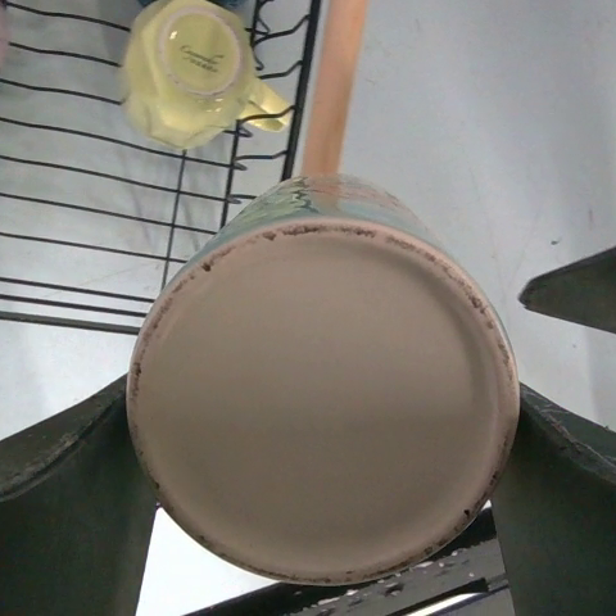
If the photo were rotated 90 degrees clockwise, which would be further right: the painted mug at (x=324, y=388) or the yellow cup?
The yellow cup
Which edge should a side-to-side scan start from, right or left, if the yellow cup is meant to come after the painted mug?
Right
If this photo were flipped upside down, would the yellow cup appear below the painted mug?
Yes
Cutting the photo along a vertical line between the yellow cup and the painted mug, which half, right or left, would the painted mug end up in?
Right
